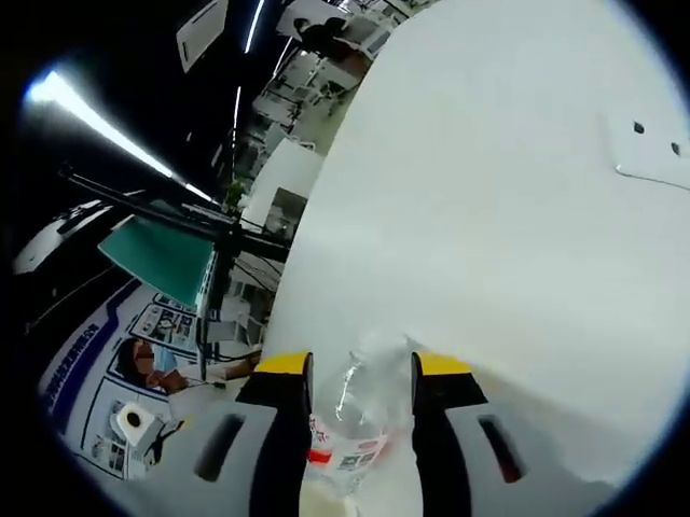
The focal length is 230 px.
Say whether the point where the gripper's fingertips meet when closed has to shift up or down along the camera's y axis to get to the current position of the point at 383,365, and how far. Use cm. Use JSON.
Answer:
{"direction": "down", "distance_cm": 3.4}

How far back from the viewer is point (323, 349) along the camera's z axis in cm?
23.5

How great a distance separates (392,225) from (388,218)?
11 millimetres

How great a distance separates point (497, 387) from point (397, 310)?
0.315 ft

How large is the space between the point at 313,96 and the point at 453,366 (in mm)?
4782

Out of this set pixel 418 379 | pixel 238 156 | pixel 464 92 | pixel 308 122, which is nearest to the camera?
pixel 418 379

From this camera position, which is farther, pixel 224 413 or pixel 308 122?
pixel 308 122

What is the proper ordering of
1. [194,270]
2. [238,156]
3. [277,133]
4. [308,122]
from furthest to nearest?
[238,156], [308,122], [277,133], [194,270]

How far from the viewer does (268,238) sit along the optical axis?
52.4 centimetres

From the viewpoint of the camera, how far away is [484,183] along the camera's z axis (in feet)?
0.44

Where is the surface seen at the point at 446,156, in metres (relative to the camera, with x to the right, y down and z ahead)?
(0.075, -0.079, 0.170)

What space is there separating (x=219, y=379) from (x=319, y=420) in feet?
3.31

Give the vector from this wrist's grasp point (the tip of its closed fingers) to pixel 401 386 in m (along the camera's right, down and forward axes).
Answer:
(0.020, 0.041, 0.011)

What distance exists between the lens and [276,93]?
3.97m

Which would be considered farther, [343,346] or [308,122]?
[308,122]

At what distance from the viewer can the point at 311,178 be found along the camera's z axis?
5.913ft

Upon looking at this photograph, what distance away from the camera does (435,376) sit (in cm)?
7.7

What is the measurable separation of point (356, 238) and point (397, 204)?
6.4 cm

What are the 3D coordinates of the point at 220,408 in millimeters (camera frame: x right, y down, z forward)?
(-45, 52, 50)

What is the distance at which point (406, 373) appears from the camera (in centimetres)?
14.0

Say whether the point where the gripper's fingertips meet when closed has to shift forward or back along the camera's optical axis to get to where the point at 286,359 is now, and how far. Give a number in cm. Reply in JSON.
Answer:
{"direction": "back", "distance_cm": 3.4}

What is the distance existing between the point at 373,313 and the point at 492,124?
7.37 inches

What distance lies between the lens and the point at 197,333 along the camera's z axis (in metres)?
0.33

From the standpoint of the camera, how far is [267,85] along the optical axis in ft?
12.49

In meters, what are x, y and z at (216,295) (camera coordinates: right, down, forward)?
(-0.285, 0.091, 0.389)

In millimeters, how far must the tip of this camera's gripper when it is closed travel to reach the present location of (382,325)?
50

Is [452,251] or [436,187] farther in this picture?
[436,187]
